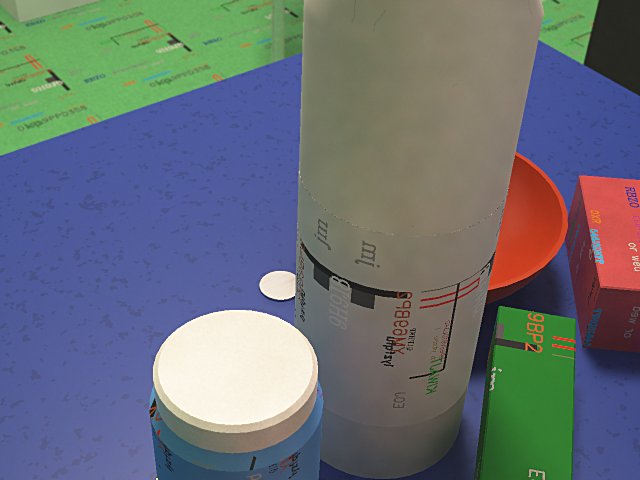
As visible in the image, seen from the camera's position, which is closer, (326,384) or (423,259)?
(423,259)

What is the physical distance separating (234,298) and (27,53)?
7.276 feet

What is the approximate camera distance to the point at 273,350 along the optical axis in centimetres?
35.8

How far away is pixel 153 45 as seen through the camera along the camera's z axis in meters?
2.65

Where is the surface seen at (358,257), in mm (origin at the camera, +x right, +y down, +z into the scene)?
(15, 7, 388)

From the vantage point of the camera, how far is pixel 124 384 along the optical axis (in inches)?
20.29

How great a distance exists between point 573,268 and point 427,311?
214 millimetres

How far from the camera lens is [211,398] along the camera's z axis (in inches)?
13.38

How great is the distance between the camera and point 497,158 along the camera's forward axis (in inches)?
14.45

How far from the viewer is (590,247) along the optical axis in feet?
1.80

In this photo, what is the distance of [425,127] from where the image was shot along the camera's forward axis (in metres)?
0.34

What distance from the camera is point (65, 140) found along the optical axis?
68.4cm

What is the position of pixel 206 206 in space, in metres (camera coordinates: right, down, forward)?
(-0.074, -0.022, 0.633)

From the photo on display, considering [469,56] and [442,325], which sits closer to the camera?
[469,56]

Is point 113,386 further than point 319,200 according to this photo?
Yes

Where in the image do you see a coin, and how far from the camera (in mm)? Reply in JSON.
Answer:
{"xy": [278, 286], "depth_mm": 575}

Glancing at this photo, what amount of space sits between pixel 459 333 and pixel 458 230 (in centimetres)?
6.3

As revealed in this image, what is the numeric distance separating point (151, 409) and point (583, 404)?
25.7 centimetres
